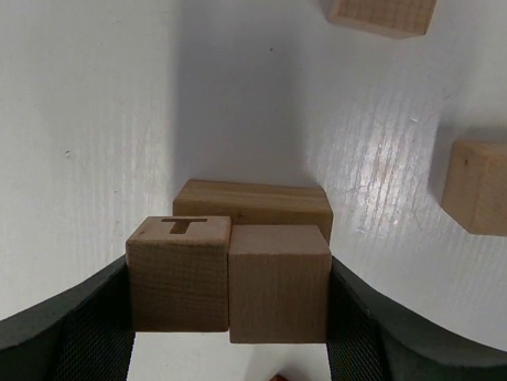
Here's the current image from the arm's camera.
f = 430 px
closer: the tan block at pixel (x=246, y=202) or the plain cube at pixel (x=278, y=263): The plain cube
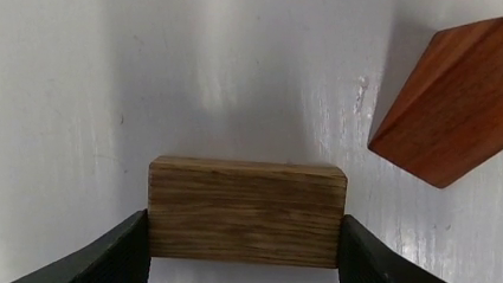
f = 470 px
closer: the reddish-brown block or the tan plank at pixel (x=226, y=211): The reddish-brown block
